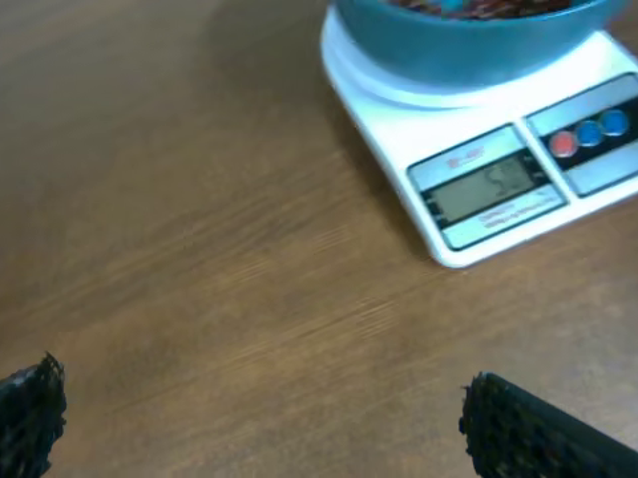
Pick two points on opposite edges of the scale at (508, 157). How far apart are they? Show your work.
True size ≈ 15.6 cm
Edge pixels: (371, 149), (616, 43)
Apparent size = √((616 - 371)² + (149 - 43)²) = 267 px
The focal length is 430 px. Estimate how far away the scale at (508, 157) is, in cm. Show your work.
Depth = focal length × true size / apparent size = 430 × 15.6 / 267 = 25.1 cm
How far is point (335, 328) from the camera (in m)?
0.243
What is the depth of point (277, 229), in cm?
27.5
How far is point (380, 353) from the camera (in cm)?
23.3
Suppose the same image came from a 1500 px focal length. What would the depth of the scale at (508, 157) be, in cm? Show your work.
Depth = focal length × true size / apparent size = 1500 × 15.6 / 267 = 87.6 cm
